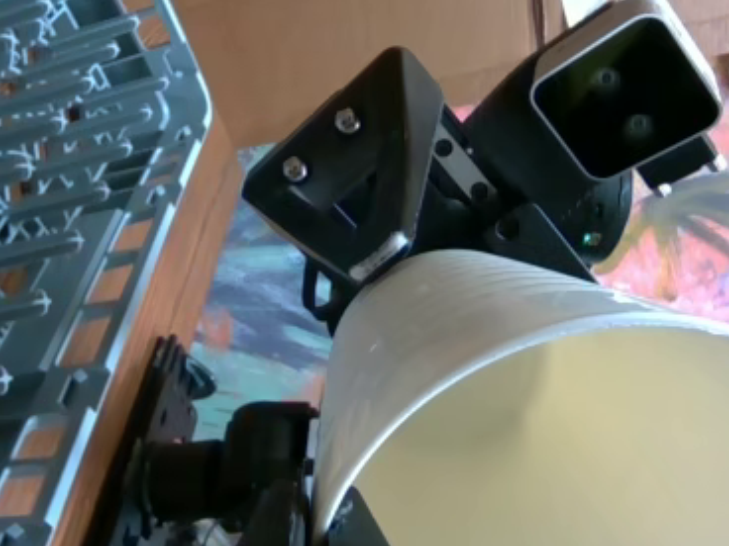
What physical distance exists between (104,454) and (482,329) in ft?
1.59

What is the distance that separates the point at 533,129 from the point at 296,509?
16.4 centimetres

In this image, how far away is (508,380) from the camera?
0.469ft

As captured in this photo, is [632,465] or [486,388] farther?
[486,388]

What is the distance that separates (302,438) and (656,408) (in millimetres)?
381

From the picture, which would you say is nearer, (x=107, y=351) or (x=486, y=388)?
(x=486, y=388)

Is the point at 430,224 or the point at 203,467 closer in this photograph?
the point at 430,224

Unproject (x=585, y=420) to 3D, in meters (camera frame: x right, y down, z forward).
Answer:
(0.044, 0.030, 0.132)

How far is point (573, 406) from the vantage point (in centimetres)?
13.4

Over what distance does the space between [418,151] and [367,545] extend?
102 mm

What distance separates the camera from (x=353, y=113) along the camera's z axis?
0.616ft

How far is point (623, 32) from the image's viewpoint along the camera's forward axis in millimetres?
191

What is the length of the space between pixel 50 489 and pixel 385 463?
0.23 meters

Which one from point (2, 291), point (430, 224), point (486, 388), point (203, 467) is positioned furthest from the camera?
point (203, 467)

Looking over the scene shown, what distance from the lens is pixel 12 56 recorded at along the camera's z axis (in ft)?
1.34

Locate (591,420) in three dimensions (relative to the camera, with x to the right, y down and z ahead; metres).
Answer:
(0.045, 0.029, 0.130)

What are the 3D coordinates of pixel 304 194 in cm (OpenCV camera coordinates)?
(-1.8, -2.3, 18.7)

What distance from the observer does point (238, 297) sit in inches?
42.84

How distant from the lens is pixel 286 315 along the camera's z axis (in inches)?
43.52

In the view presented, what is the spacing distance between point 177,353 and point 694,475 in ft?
1.80

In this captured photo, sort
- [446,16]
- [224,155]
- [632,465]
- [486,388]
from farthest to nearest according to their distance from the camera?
1. [224,155]
2. [446,16]
3. [486,388]
4. [632,465]

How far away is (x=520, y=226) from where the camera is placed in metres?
0.22

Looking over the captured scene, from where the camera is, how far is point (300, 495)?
9.2 centimetres
